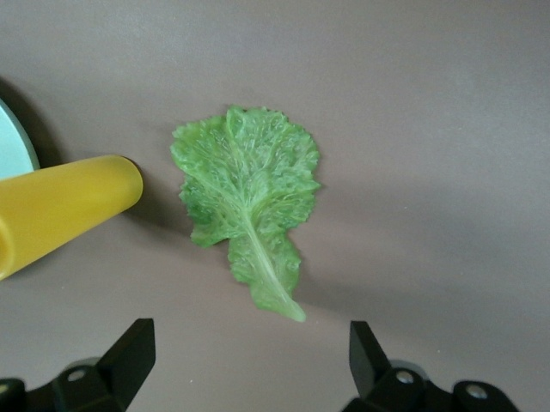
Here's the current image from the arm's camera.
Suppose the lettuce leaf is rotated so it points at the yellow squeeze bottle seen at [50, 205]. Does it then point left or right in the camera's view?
left
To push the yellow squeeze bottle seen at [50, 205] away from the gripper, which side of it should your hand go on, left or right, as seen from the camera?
right
